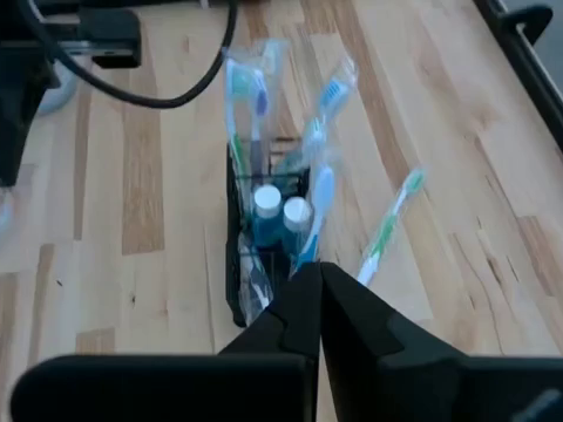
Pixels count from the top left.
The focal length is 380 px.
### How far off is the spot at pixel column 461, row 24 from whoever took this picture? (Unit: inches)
22.5

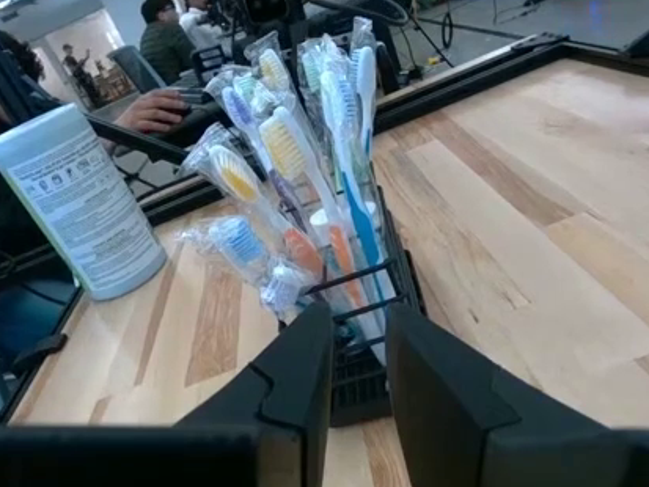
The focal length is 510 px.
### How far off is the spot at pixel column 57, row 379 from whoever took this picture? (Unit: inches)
19.4

